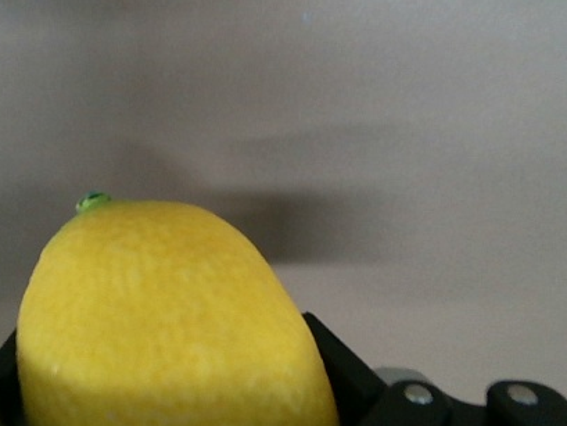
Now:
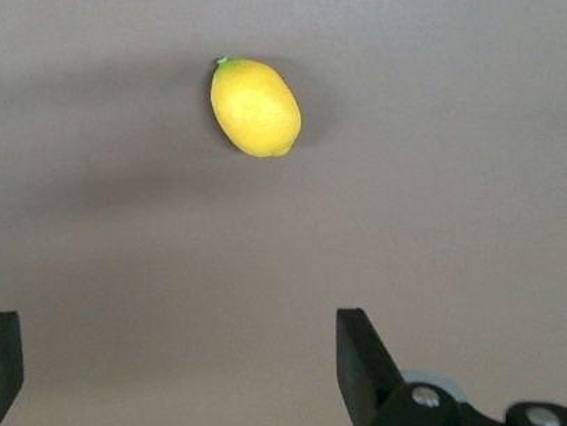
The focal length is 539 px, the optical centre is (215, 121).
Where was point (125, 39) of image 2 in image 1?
out of view
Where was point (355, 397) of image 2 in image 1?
on the gripper
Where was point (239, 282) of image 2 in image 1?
out of view
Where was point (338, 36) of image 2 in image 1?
[346, 265]
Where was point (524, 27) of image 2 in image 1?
out of view
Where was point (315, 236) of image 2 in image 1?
out of view
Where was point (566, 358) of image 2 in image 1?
out of view
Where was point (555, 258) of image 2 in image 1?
out of view
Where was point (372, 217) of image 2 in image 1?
out of view
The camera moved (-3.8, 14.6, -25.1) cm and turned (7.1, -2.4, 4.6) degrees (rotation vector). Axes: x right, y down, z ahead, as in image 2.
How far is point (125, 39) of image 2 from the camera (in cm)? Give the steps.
In image 1: out of view, so can't triangulate
Depth by eye ≈ 45.6 cm
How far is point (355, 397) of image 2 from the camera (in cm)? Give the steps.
In image 1: it moves with the camera, so can't triangulate
Depth by eye ≈ 12.8 cm
